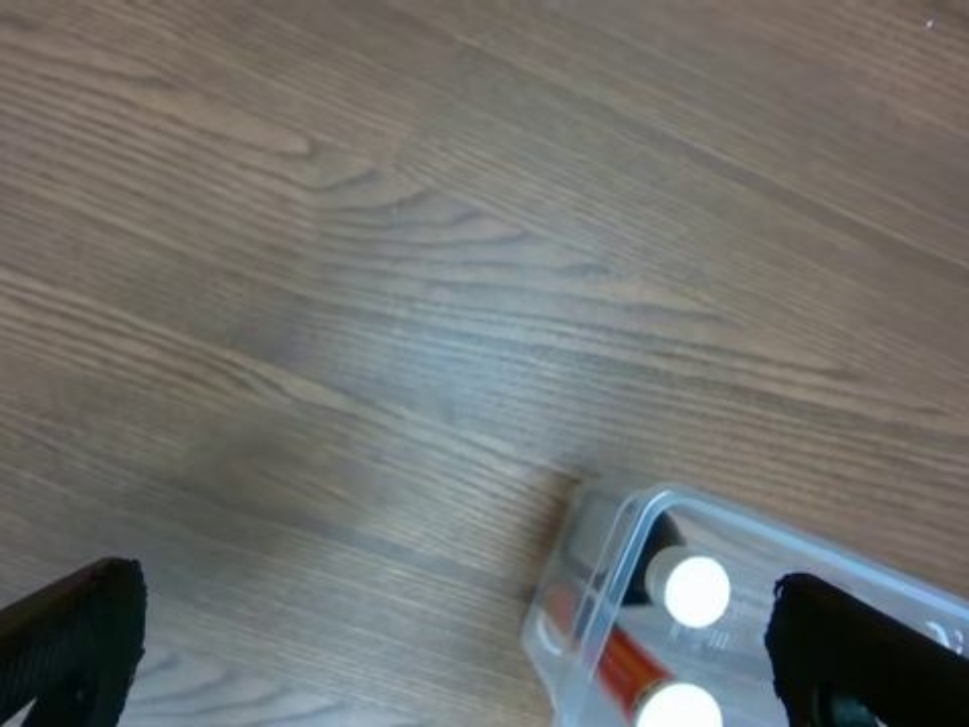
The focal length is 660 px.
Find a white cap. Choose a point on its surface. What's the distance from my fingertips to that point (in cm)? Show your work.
Where the fingertips would meet: at (448, 597), depth ≈ 9.5 cm
White cap: at (687, 582), depth ≈ 27.5 cm
Ahead = object depth - fingertip depth = 27.5 - 9.5 = 18.0 cm
Right of the fingertips ≈ 9.9 cm
Down from the fingertips ≈ 5.8 cm
Total distance = √(ahead² + right² + down²) = √(18.0² + 9.9² + 5.8²) = 21.3 cm
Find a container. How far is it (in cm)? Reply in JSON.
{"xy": [620, 643], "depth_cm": 29.5}
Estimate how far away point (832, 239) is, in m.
0.420
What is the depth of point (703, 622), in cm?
27.7
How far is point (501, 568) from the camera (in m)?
0.376
